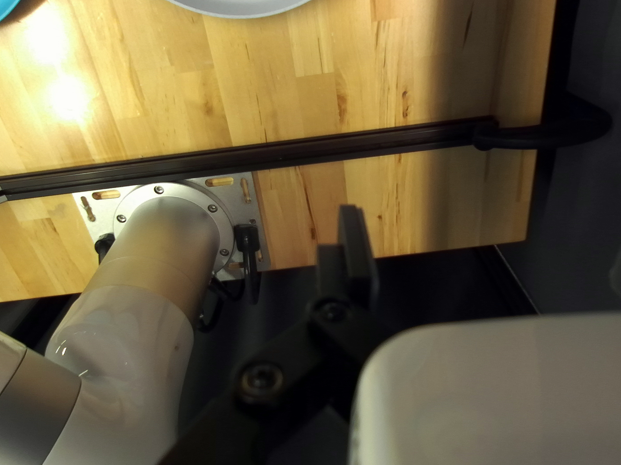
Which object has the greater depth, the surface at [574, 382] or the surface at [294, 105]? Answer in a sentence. Between the surface at [574, 382] and the surface at [294, 105], the one lying at greater depth is the surface at [294, 105].
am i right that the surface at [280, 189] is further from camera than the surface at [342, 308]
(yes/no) Yes.
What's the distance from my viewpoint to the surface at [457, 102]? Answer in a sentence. The picture puts the surface at [457, 102] at a depth of 42.7 cm.
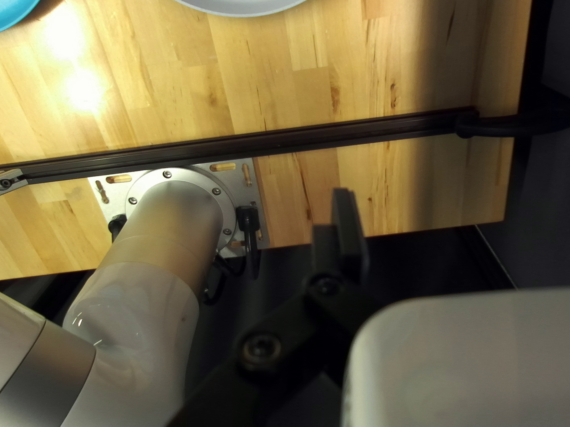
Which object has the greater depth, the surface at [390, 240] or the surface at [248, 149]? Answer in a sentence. Between the surface at [390, 240] and the surface at [248, 149], the one lying at greater depth is the surface at [390, 240].
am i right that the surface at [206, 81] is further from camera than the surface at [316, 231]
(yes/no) Yes.
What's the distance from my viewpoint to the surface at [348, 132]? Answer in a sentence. The picture puts the surface at [348, 132] at a depth of 43.9 cm.
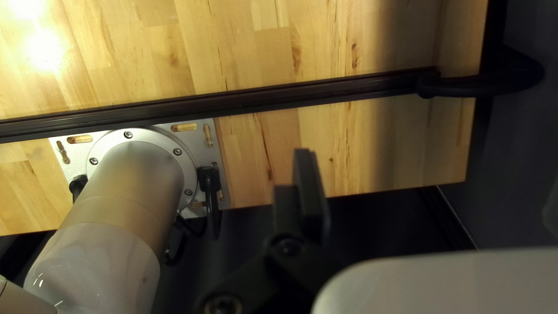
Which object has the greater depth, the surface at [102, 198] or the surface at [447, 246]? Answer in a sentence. Between the surface at [102, 198] and the surface at [447, 246], the one lying at greater depth is the surface at [447, 246].
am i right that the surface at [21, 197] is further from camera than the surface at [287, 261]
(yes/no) Yes.
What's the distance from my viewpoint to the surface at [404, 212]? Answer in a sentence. The picture puts the surface at [404, 212] at a depth of 66.2 cm.
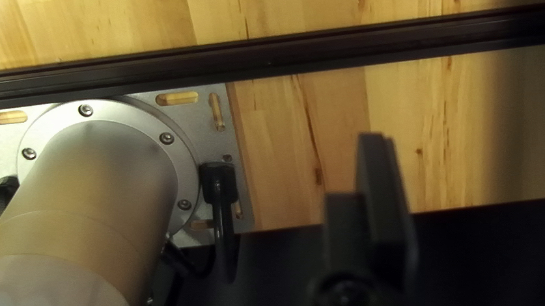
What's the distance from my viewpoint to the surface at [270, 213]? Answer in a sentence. The picture puts the surface at [270, 213] at a depth of 51.6 cm.
